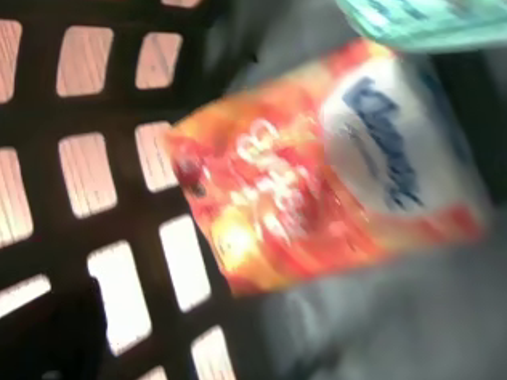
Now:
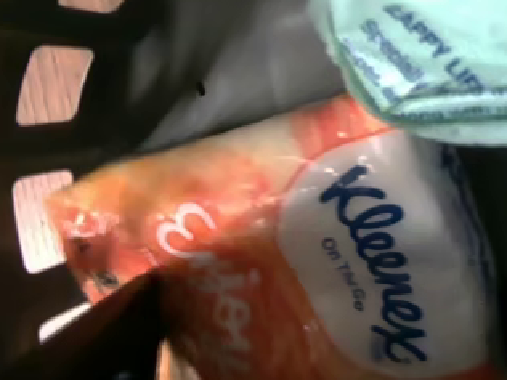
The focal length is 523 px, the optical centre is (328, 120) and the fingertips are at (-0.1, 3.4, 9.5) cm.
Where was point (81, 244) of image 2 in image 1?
[184, 163]
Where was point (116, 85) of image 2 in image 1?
[196, 60]
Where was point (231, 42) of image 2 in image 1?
[274, 22]
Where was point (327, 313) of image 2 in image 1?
[352, 183]
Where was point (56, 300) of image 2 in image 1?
[167, 210]
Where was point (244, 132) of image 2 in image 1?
[293, 69]
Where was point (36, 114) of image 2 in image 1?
[147, 81]
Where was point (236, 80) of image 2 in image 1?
[279, 49]
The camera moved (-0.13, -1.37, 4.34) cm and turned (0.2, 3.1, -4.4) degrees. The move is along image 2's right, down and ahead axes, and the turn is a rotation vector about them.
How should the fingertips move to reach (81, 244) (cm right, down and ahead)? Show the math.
In image 1: (184, 163)
Lens distortion: small
With the camera's turn undone = (184, 163) rotated by (-0.2, -3.1, 4.4) degrees = (150, 153)
Shift in y = 153 - 244 = -91 px
Pixels from centre = 153 - 120 = 33 px
Depth = (focal length * move down - pixels from centre * move ahead) / shift = (523 * (-1.37) - 33 * 4.34) / (-91) = (-716.51 - 143.22) / (-91) = -859.73 / (-91) = 9.4 cm
Right of the camera = (x - centre x) * depth / focal length = (81 - 328) * 9.4 / 523 = -4.4 cm
Down from the camera = (y - centre y) * depth / focal length = (244 - 120) * 9.4 / 523 = 2.2 cm
Offset = (right, down, depth) - fingertips = (-4.4, 2.2, 9.4) - (-0.1, 3.4, 9.5) = (-4.3, -1.2, -0.1) cm
Between the fingers? maybe
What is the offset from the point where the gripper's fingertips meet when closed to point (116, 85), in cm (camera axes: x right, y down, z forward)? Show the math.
In image 1: (196, 60)
Lens distortion: small
With the camera's turn undone = (196, 60) rotated by (-0.2, -3.1, 4.4) degrees = (171, 50)
Shift in x = 171 - 116 = 55 px
Pixels from centre = 171 - 328 = -157 px
Depth = (focal length * move right - pixels from centre * move ahead) / shift = (523 * (-0.13) - (-157) * 4.34) / 55 = (-67.99 - (-681.38)) / 55 = 613.39 / 55 = 11.2 cm
Right of the camera = (x - centre x) * depth / focal length = (116 - 328) * 11.2 / 523 = -4.5 cm
Down from the camera = (y - centre y) * depth / focal length = (85 - 120) * 11.2 / 523 = -0.7 cm
Offset = (right, down, depth) - fingertips = (-4.5, -0.7, 11.2) - (-0.1, 3.4, 9.5) = (-4.4, -4.1, 1.7) cm
Between the fingers? no
